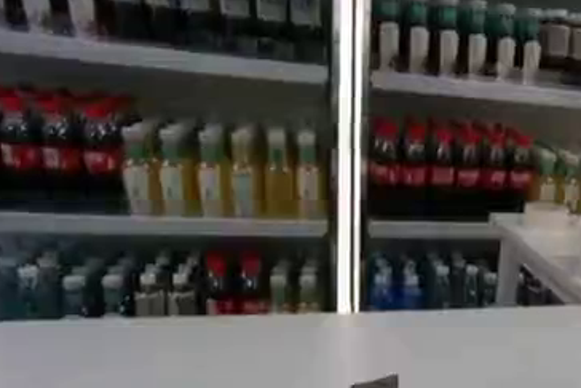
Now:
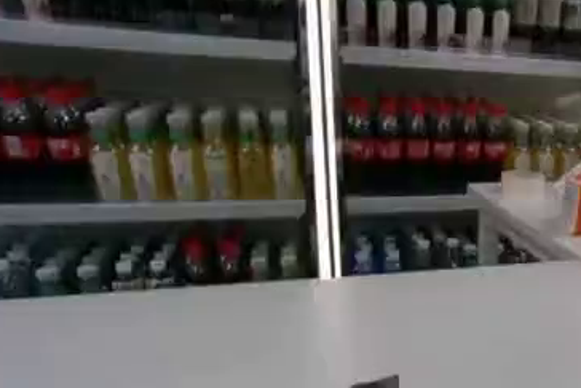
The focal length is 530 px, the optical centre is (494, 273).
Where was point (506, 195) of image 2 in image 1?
[528, 228]
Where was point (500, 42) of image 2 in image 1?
[530, 72]
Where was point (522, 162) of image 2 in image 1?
[547, 192]
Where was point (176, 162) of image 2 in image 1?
[204, 178]
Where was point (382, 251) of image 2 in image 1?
[401, 274]
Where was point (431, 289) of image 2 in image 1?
[445, 332]
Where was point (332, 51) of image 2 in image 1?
[363, 76]
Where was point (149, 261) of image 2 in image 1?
[172, 273]
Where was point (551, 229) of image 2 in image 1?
[572, 268]
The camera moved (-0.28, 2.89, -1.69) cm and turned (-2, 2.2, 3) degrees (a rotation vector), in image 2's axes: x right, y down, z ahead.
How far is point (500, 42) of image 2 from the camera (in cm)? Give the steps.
Match in image 1: (530, 72)
Lens distortion: small
Corrected for the turn = (530, 72) rotated by (2, -2.2, -3) degrees = (499, 50)
Shift in y = 50 - 42 = 8 px, too small to triangulate
Depth by eye ≈ 137.4 cm
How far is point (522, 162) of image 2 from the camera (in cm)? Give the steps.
Match in image 1: (547, 192)
Lens distortion: small
Corrected for the turn = (547, 192) rotated by (2, -2.2, -3) degrees = (522, 171)
Shift in y = 171 - 162 = 9 px, too small to triangulate
Depth by eye ≈ 146.2 cm
